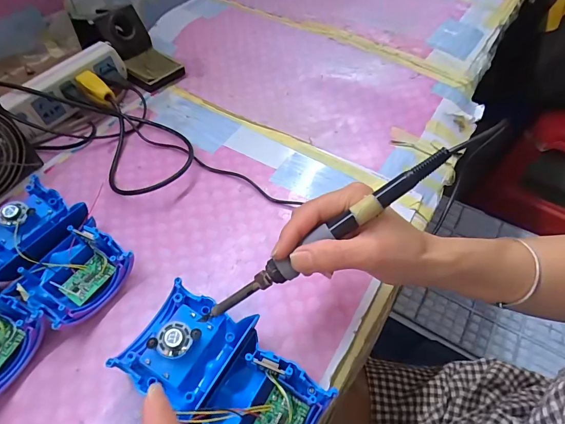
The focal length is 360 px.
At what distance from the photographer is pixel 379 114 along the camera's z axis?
485mm

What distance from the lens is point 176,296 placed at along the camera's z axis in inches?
11.78

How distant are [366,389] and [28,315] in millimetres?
365

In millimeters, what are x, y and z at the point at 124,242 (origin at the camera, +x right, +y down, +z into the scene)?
(-163, 31, 368)

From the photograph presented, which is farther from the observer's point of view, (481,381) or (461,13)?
(461,13)

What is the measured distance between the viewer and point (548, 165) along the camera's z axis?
4.534ft

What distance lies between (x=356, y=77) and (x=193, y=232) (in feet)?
1.075

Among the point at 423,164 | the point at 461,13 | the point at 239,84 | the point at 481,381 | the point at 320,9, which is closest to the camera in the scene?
the point at 423,164

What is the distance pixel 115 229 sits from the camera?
0.381m

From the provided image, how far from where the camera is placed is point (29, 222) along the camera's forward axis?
347 millimetres

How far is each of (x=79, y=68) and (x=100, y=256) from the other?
289 mm

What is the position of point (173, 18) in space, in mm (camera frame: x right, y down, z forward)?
(-194, -344, 637)

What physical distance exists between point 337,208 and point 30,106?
41.5cm

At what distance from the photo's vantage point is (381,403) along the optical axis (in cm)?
42.2

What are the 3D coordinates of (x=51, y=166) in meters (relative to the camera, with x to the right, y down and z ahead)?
(-0.280, -0.055, 0.433)

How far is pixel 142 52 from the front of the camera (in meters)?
0.541

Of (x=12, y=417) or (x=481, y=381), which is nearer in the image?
(x=12, y=417)

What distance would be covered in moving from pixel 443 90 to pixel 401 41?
12.5cm

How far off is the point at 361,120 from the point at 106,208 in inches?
13.29

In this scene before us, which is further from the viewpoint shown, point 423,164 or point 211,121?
point 211,121

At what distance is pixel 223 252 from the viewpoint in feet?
1.191

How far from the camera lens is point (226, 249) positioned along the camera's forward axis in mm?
365

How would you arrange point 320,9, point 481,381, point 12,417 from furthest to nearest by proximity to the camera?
point 320,9
point 481,381
point 12,417
